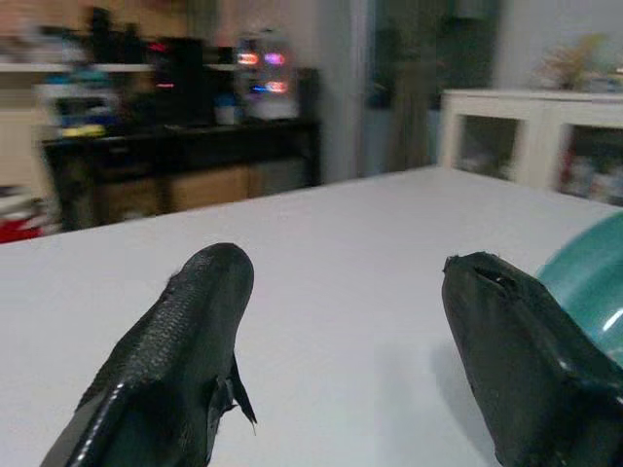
Give the depth of point (445,292) relative to the camera. In millimetres, please. Digits only. -> 100
What is the range offset of point (590,260) behind point (456,279)? In millimetres, please. Digits only. -> 137
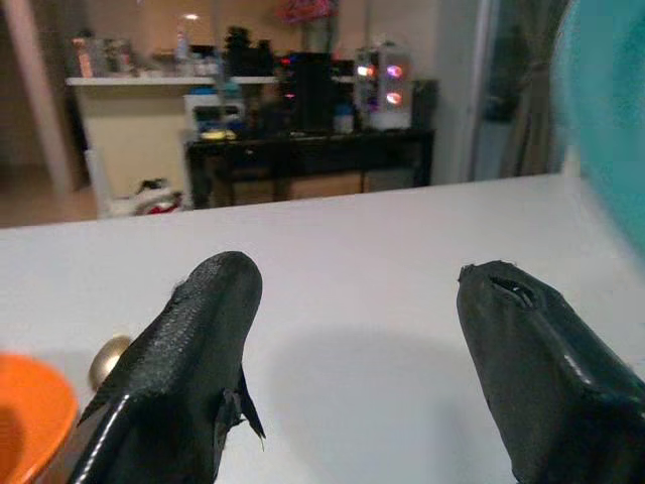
Give the depth of point (237,376) relative to the camera. In millimetres, please. Digits only. -> 79
What is the range offset of point (513,193) behind point (492,403)? In millimetres, please. Digits only. -> 792
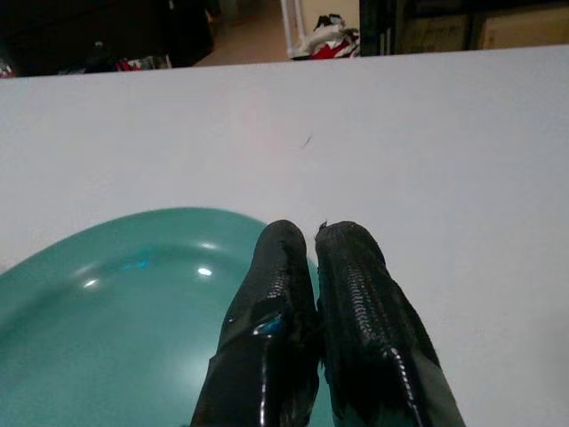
Give the depth of point (256,251) relative to the camera. In millimetres, please. Digits only. -> 86
What is the range offset of point (138,382) behind point (364,246)? In millimetres, please. Digits only. -> 91
